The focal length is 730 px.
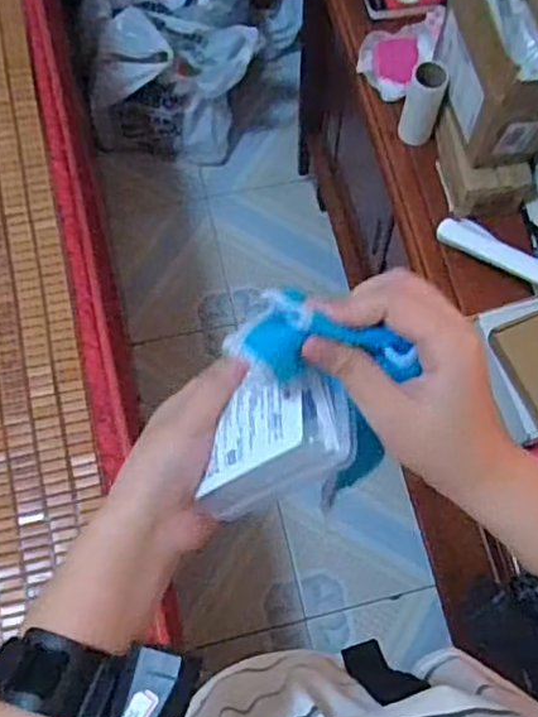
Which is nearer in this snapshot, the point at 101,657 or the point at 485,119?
the point at 101,657

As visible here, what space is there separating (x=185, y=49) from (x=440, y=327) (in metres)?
1.417

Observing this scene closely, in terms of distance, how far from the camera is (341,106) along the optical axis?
1.305 m

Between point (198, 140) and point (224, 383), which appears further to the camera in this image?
point (198, 140)

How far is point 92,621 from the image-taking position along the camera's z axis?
355mm

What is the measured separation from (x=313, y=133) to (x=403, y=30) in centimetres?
46.8

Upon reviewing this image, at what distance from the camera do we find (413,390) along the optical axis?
1.083 ft

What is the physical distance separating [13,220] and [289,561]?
0.737m

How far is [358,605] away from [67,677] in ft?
3.309

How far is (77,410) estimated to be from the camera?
2.985 ft

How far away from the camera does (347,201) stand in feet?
4.575

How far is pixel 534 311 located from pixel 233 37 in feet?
3.361

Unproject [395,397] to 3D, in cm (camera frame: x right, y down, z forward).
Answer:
(5.8, 1.8, 32.8)

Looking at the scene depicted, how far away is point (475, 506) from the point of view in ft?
1.121

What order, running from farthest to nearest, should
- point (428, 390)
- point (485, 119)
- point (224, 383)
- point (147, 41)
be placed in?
point (147, 41)
point (485, 119)
point (224, 383)
point (428, 390)

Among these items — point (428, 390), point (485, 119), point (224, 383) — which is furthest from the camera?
point (485, 119)

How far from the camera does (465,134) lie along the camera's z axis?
88.8cm

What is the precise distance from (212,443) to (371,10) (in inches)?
34.69

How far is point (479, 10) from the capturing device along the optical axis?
815 mm

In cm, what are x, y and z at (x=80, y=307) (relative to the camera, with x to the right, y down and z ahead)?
(-24.3, -6.4, 97.3)

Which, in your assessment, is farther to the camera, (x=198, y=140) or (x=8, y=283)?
(x=198, y=140)

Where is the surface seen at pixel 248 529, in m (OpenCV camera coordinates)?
(-0.039, 0.321, 1.338)

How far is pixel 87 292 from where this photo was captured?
39.07 inches
